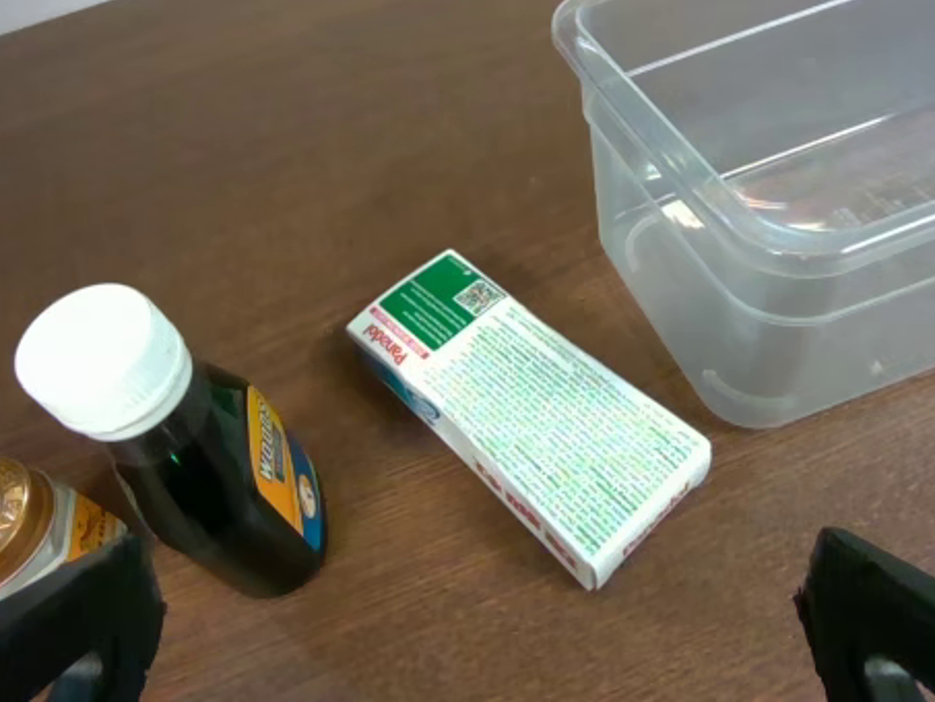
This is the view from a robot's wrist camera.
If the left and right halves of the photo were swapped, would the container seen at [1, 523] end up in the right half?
yes
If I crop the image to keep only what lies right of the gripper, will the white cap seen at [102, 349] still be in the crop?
no
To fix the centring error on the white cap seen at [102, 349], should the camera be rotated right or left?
left
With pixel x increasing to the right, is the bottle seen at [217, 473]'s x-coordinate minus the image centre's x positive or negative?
negative
